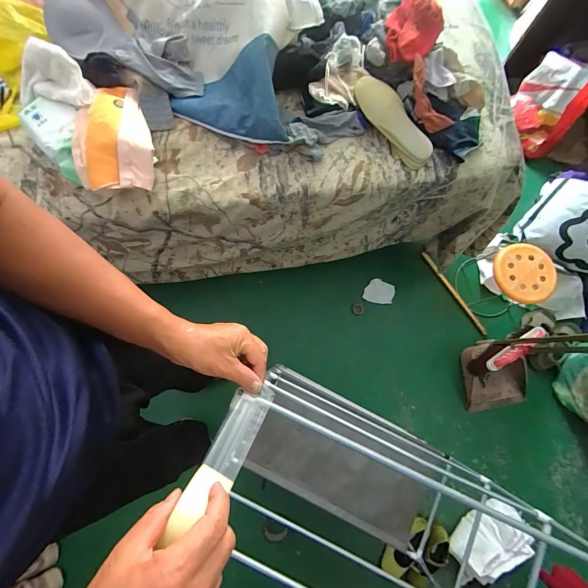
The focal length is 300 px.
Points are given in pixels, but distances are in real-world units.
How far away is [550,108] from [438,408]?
150.4 cm

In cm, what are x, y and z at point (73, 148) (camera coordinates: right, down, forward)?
(-45.5, -30.1, 62.2)

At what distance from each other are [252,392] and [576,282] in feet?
5.23

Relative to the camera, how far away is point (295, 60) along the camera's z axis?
27.53 inches

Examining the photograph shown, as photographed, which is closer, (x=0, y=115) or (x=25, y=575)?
(x=0, y=115)

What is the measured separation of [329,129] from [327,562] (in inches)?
57.53

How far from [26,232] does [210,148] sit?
537 millimetres

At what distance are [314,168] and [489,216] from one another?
597 mm

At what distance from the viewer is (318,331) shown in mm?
1359

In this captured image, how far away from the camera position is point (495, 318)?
1.40 m

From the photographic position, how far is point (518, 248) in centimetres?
120.0

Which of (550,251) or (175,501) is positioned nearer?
(175,501)

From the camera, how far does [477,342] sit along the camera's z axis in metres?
1.32

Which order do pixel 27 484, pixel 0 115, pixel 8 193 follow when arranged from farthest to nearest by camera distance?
pixel 0 115, pixel 8 193, pixel 27 484

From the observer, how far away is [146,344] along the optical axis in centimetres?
36.0

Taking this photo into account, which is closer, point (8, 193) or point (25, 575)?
point (8, 193)

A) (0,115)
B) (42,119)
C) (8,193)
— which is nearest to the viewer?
(8,193)

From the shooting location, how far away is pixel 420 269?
1427mm

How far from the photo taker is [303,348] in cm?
134.5

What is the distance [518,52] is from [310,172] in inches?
69.62

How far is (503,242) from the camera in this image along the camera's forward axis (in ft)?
4.50

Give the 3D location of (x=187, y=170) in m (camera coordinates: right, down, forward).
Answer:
(-0.260, -0.301, 0.735)

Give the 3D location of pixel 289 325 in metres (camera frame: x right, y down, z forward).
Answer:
(-0.020, 0.146, 1.380)
